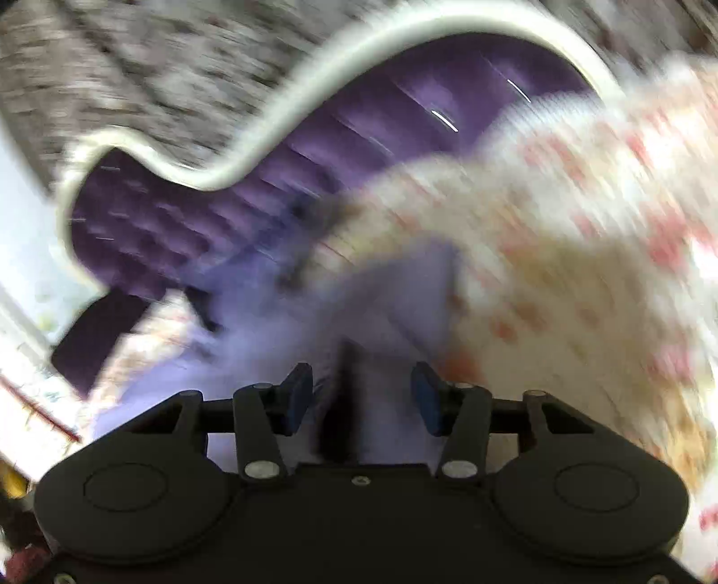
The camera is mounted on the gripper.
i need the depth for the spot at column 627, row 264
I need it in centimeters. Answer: Close to 14.6 cm.
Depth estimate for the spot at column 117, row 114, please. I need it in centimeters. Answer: Looks like 59.9 cm.
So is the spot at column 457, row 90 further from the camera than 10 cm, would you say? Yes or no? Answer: Yes.
